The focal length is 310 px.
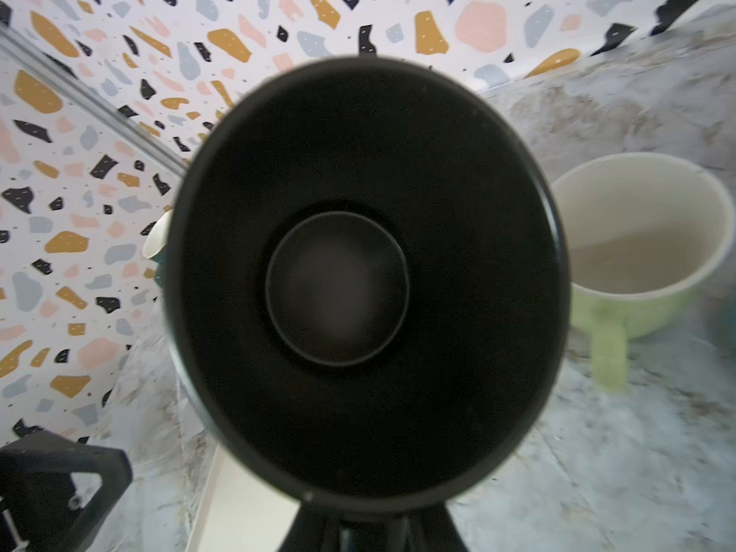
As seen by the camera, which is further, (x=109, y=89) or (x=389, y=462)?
(x=109, y=89)

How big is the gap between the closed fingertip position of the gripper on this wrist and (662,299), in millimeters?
146

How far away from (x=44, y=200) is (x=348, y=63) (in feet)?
2.583

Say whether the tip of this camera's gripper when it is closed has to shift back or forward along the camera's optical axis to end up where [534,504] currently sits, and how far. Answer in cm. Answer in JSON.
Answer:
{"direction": "forward", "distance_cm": 11.4}

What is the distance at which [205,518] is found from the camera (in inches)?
13.71

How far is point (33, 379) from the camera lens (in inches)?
22.09

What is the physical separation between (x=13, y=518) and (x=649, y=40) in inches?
23.73

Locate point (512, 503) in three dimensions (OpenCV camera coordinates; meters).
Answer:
(0.101, 0.148, 0.216)

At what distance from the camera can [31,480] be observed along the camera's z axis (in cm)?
15.7

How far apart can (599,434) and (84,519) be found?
298mm

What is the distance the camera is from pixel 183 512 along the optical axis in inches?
14.71

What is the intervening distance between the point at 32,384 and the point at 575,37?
96.1 centimetres

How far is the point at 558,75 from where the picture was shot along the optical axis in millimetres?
346

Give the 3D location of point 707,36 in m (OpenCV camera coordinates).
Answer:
(0.308, -0.202, 0.275)

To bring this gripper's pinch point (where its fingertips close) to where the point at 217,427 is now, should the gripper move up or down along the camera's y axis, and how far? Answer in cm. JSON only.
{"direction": "up", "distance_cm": 2.5}

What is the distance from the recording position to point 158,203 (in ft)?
2.346

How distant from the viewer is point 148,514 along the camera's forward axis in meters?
0.404

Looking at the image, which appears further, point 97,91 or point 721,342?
point 97,91

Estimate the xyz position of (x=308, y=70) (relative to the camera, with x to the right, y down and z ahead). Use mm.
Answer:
(-12, -38, 62)

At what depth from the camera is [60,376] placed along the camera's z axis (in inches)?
23.12

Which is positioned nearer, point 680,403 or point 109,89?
point 680,403

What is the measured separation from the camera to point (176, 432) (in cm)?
44.3

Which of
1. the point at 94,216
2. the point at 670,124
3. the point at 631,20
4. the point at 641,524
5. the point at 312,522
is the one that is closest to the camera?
the point at 312,522

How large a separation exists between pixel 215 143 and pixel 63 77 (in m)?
0.812

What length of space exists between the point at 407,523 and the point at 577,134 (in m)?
0.360

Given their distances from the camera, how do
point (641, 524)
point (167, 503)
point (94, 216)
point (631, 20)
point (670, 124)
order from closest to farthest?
1. point (641, 524)
2. point (670, 124)
3. point (631, 20)
4. point (167, 503)
5. point (94, 216)

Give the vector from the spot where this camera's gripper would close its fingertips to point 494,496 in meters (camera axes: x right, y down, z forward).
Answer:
(0.089, 0.098, 0.127)
